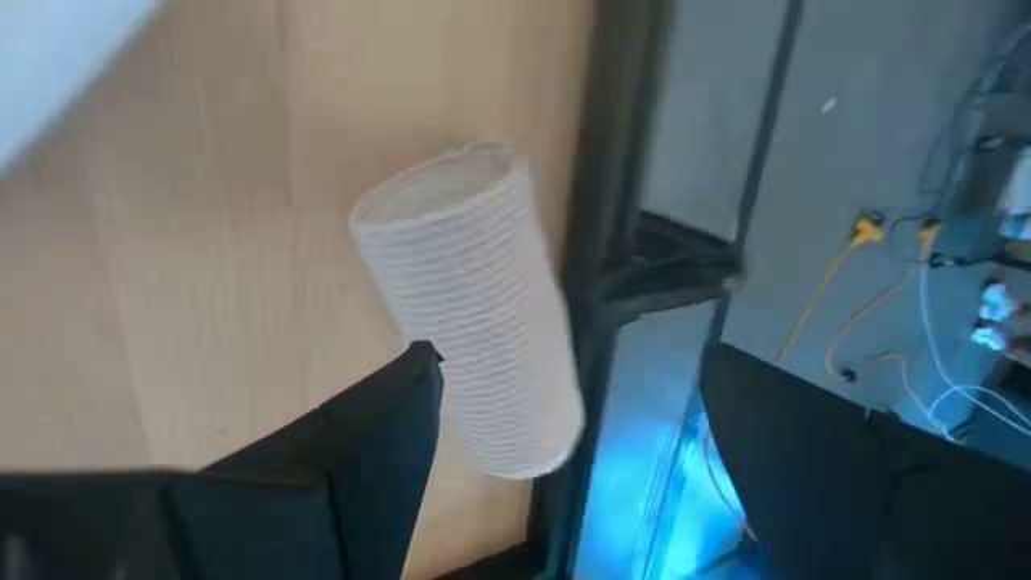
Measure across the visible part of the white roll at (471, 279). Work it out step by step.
Actual size ≈ 10.9 cm
Edges: (426, 162), (545, 472)
Size in pixels = sqrt((545 - 426)^2 + (472 - 162)^2) = 332 px
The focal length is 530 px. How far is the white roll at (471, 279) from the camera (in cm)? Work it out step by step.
Depth = focal length * actual size / size in pixels = 530 * 10.9 / 332 = 17.4 cm
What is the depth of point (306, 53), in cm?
13.0
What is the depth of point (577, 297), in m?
0.20
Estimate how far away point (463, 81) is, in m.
0.15
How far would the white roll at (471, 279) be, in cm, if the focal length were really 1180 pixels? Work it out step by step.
Depth = focal length * actual size / size in pixels = 1180 * 10.9 / 332 = 38.7 cm
